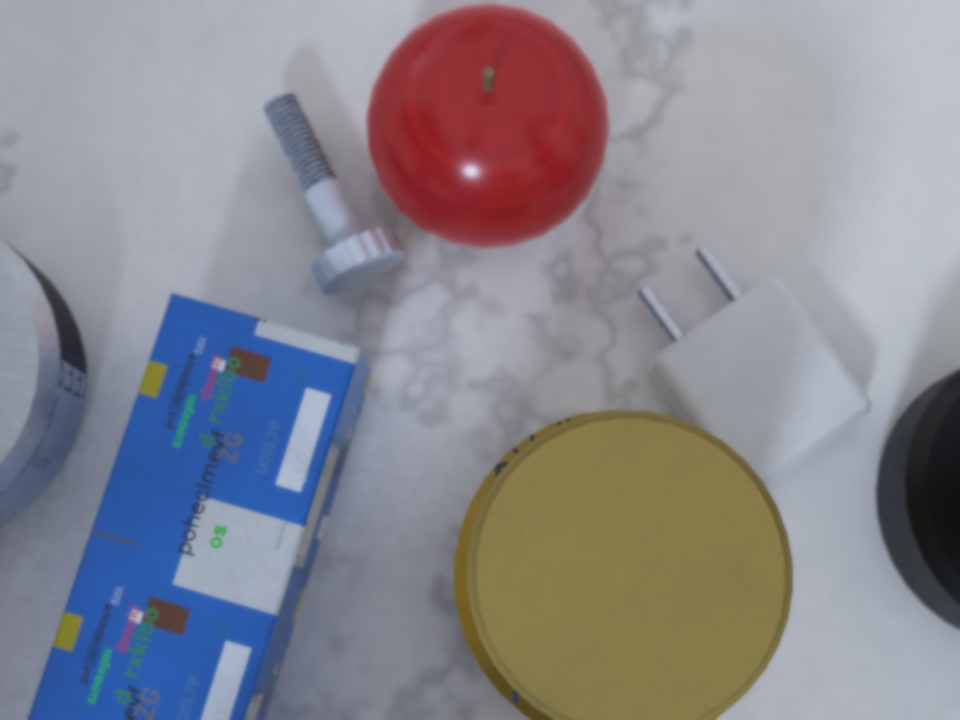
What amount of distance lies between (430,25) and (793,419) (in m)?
0.134

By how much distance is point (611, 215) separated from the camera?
0.405m

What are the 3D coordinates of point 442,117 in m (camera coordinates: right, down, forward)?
(-0.009, -0.057, 0.353)

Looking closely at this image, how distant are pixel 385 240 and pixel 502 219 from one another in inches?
1.42

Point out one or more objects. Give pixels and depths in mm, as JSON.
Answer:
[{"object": "jar", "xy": [623, 571], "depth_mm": 276}]

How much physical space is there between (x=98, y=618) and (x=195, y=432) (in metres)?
0.048

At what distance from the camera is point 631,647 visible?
274 millimetres

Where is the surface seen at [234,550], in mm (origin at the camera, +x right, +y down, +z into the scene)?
(-57, 45, 350)

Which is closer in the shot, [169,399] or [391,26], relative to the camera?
[169,399]

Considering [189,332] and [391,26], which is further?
[391,26]

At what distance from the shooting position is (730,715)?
382mm

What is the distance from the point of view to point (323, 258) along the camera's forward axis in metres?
0.383

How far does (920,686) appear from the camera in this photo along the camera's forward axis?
383 millimetres

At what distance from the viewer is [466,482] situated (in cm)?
39.3

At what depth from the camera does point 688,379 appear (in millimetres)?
381

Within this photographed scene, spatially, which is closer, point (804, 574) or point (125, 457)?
point (125, 457)

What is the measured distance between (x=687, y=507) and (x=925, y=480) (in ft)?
0.343

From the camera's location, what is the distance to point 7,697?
38.3 centimetres
